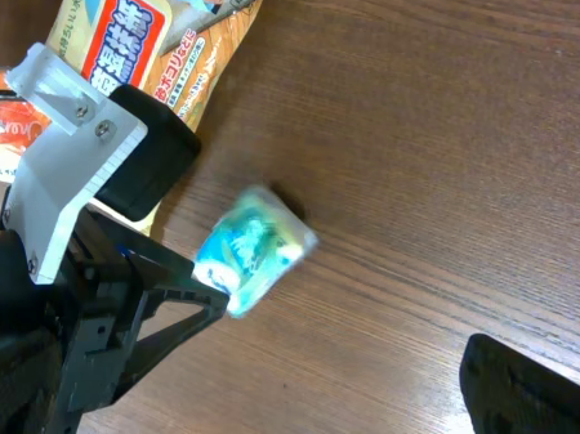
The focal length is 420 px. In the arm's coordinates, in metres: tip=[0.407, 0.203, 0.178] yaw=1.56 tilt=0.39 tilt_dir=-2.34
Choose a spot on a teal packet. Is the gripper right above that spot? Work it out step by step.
Teal packet: pixel (261, 240)
Spot straight below the gripper: (341, 211)
Error right in the image ≈ -0.044 m
Error up in the image ≈ -0.015 m
Image right, in the arm's axes = (cos(yaw), sin(yaw)) = (cos(1.56), sin(1.56)) = (0.011, 1.000)
Image up, in the arm's axes = (-sin(yaw), cos(yaw)) = (-1.000, 0.011)
Move = error right × image right + error up × image up = -0.044 × (0.011, 1.000) + (-0.015) × (-1.000, 0.011) = (0.015, -0.044) m
New position = tip + move = (0.407, 0.203) + (0.015, -0.044) = (0.422, 0.159) m
Length of the move = √(0.015² + (-0.044)²) = 0.046 m
Lined up (within 0.02 m)? 0.046 ≥ 0.02, so no
